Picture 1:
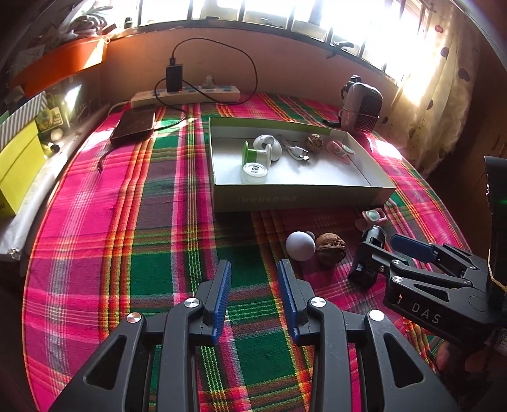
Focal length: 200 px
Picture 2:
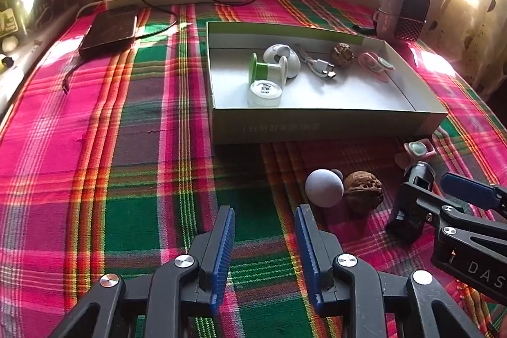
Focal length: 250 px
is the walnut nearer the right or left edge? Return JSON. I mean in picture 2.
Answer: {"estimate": "right"}
